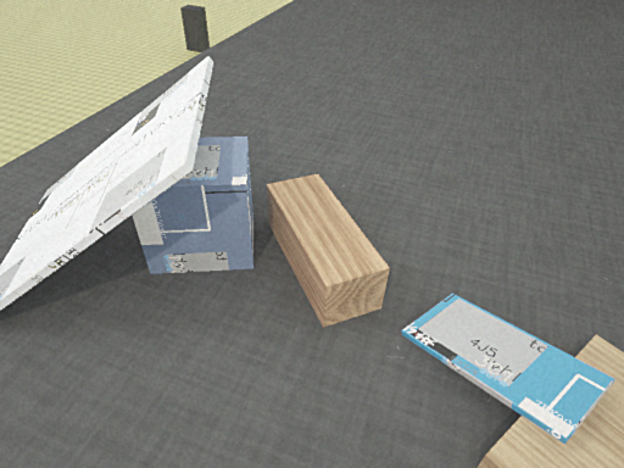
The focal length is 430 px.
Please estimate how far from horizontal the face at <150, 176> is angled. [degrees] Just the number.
37
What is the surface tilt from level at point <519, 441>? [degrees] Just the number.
0
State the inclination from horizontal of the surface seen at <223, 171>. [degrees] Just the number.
0
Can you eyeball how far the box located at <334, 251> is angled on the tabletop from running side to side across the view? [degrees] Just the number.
67
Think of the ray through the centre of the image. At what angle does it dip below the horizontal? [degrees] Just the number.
41
